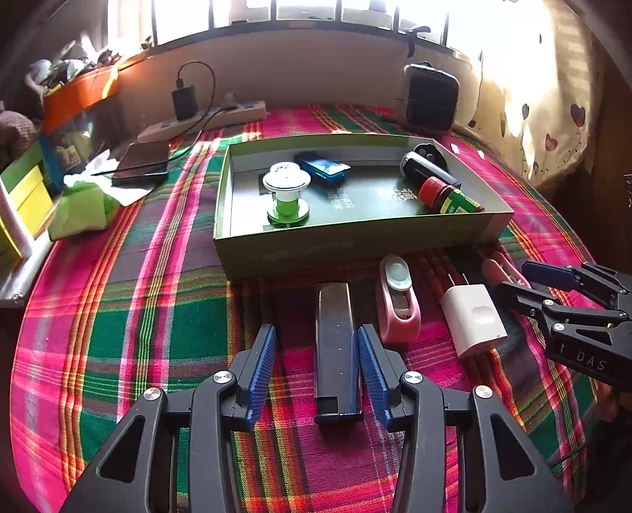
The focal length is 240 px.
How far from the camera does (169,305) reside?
13.6 cm

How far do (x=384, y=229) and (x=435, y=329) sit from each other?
69mm

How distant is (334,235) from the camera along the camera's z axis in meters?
0.136

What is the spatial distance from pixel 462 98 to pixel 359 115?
0.347 metres

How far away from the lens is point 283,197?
0.168 meters

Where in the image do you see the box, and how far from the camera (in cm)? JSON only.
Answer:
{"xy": [356, 245], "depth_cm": 14.7}

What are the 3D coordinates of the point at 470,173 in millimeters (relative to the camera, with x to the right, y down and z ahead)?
(164, -100, 205)

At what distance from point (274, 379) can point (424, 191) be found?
18.7 centimetres

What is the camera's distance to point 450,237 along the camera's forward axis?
0.540 feet

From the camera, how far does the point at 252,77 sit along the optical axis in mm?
401

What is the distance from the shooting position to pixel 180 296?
14.1 centimetres

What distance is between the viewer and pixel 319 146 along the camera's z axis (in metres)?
0.234

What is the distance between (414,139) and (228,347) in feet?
0.940

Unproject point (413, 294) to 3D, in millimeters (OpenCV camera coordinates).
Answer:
(53, 14, 123)

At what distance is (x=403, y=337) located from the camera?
0.115 m

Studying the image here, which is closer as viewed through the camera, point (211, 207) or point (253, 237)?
point (253, 237)

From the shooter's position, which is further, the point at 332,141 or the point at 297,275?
the point at 332,141

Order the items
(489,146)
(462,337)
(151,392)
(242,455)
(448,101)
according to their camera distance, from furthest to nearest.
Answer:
(489,146) → (448,101) → (462,337) → (242,455) → (151,392)
